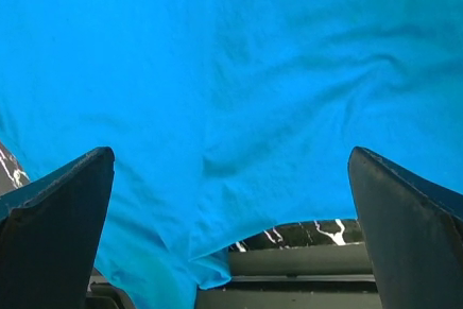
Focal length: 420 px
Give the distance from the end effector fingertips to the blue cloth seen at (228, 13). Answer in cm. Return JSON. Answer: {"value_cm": 16.9}
